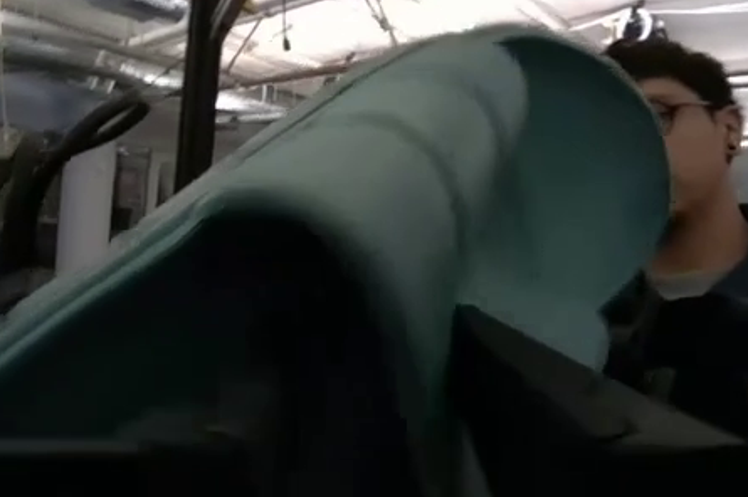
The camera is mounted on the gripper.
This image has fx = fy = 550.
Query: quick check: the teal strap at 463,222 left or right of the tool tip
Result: Right, judging by the image.
